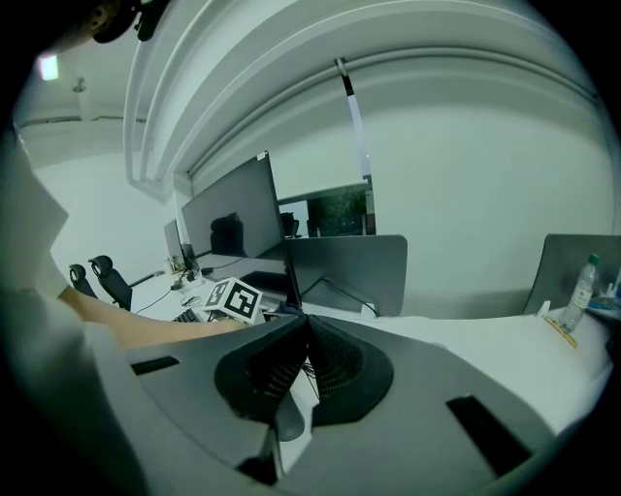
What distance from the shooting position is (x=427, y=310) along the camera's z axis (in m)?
0.533

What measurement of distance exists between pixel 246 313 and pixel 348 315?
0.323 meters

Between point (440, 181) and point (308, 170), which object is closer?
point (440, 181)

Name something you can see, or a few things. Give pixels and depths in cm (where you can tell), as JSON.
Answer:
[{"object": "bottle", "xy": [582, 282]}, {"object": "monitor", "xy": [234, 218], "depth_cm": 36.4}]

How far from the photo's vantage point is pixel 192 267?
3.609 feet

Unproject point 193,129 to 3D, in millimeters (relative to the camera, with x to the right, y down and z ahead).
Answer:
(-908, -910, 781)

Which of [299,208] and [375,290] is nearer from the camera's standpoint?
[375,290]

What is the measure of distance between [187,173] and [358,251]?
1990 millimetres

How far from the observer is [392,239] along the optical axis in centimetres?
31.3

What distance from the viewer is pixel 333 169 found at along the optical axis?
605 mm

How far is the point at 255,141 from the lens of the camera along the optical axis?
781 millimetres

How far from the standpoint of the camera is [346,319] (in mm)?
411

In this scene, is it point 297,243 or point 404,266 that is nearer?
point 404,266

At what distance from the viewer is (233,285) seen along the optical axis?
22.3 centimetres

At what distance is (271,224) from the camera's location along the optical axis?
1.005ft

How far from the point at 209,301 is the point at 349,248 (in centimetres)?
33.0

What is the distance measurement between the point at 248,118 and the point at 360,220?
93.9 centimetres

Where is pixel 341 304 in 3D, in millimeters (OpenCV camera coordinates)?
(99, 188, 441)
